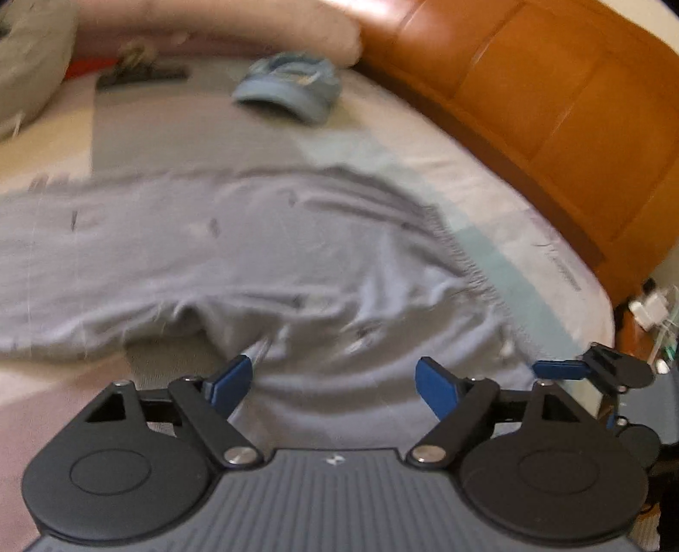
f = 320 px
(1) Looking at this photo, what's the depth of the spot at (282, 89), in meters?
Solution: It's 0.410m away.
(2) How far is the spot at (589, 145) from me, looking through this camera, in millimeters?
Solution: The depth is 486mm.
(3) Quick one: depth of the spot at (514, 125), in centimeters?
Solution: Around 59.9cm.
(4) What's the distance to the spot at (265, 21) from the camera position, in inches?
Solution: Roughly 20.7in from the viewpoint.
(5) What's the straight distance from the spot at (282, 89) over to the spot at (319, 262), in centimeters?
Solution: Approximately 31.8cm.
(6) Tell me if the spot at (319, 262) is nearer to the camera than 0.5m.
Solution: yes
